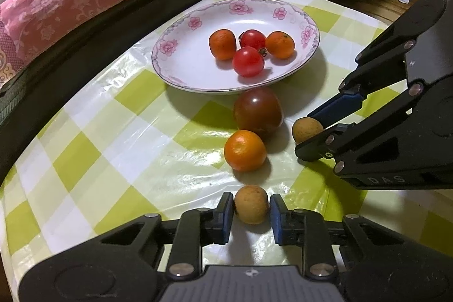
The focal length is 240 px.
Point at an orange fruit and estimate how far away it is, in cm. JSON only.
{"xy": [245, 149], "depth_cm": 16.6}
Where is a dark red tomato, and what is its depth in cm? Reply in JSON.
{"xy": [248, 62], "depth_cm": 21.4}
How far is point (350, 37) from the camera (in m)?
0.264
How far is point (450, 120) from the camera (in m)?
0.063
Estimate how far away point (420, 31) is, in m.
0.097
